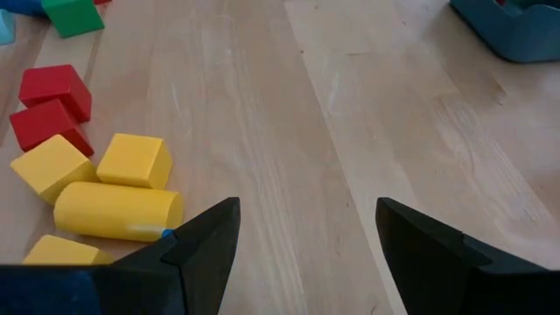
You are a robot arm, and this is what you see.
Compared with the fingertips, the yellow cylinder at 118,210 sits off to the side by 10.0 cm to the left.
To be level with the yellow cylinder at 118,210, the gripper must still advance 3.8 cm.
